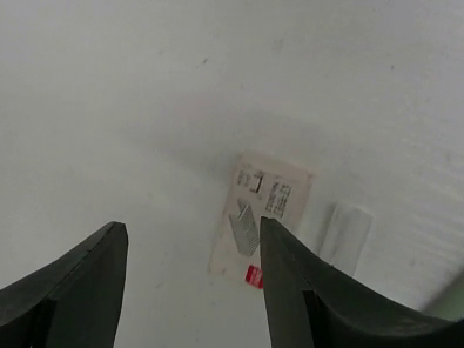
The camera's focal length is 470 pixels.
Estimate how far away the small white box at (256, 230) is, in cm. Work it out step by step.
Physical span ≈ 5.8 cm
Edge pixels: (240, 280), (279, 161)
Span in the image = √((279 - 240)² + (280 - 161)²) = 125 px
Depth = focal length × physical span / span in the image = 470 × 5.8 / 125 = 21.8 cm
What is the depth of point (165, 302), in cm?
22.9
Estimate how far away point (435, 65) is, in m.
0.167
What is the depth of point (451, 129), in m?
0.168
